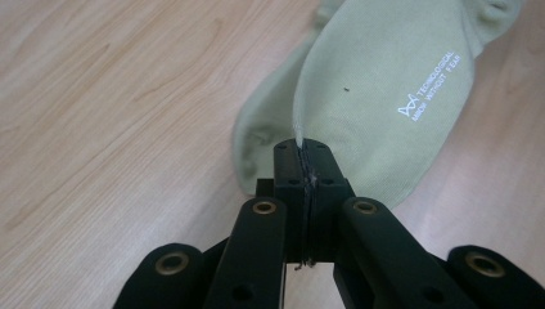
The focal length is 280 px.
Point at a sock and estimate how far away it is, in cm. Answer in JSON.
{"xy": [384, 83], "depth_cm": 11.9}
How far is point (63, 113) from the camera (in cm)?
21.1
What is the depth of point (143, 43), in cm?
23.2
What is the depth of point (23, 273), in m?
0.176
